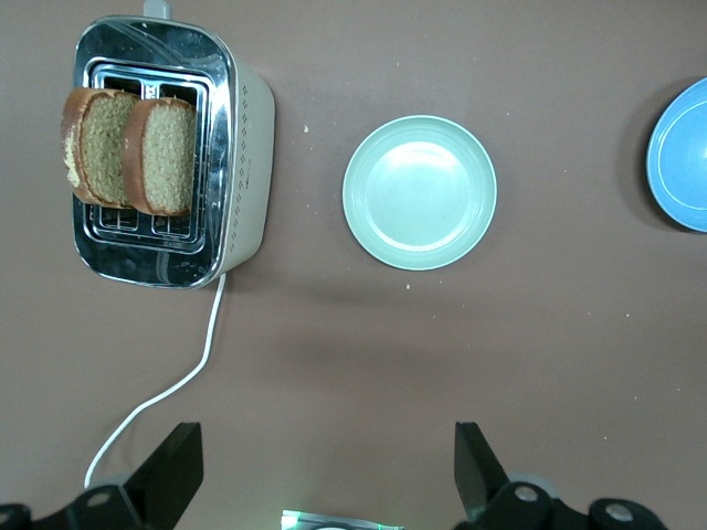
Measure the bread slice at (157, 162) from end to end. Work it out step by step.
Actual size ≈ 10.1 cm
Opposite edges: (156, 214), (160, 98)
Size in pixels = √((160 − 156)² + (214 − 98)²) = 116 px
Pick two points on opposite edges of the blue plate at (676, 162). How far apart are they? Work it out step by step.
Actual size ≈ 15.3 cm
Opposite edges: (676, 98), (676, 220)
Size in pixels = 220 − 98 = 122 px
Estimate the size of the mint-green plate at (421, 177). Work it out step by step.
Actual size ≈ 19.8 cm
Opposite edges: (419, 116), (419, 269)
Size in pixels = 269 − 116 = 153 px
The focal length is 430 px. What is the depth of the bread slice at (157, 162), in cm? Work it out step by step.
Depth = focal length × actual size ÷ size in pixels = 430 × 10.1 ÷ 116 = 37.4 cm
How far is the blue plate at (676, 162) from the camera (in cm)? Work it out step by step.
Depth = focal length × actual size ÷ size in pixels = 430 × 15.3 ÷ 122 = 53.9 cm
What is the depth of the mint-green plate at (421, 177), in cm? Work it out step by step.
Depth = focal length × actual size ÷ size in pixels = 430 × 19.8 ÷ 153 = 55.6 cm
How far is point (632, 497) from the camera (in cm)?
65.6
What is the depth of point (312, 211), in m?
0.586
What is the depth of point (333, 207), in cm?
58.4
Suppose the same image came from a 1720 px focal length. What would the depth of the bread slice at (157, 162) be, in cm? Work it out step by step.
Depth = focal length × actual size ÷ size in pixels = 1720 × 10.1 ÷ 116 = 149.8 cm
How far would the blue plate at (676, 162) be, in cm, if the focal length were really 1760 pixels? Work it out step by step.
Depth = focal length × actual size ÷ size in pixels = 1760 × 15.3 ÷ 122 = 220.7 cm
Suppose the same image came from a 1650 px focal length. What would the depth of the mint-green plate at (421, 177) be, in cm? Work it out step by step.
Depth = focal length × actual size ÷ size in pixels = 1650 × 19.8 ÷ 153 = 213.5 cm
